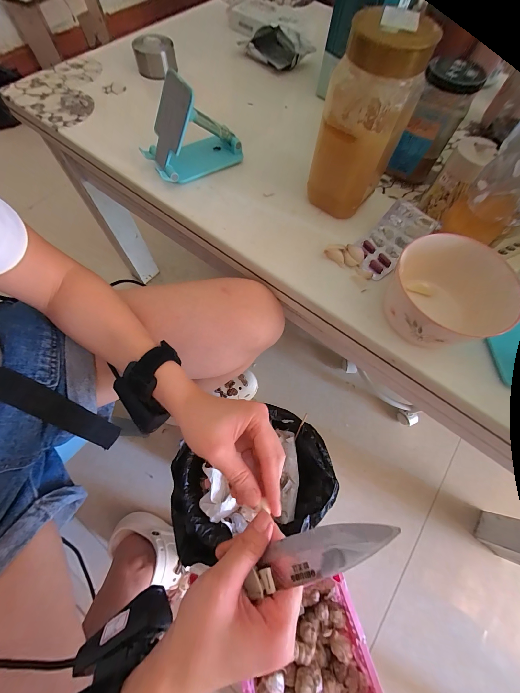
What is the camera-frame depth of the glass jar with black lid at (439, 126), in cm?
33.4
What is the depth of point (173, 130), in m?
0.293
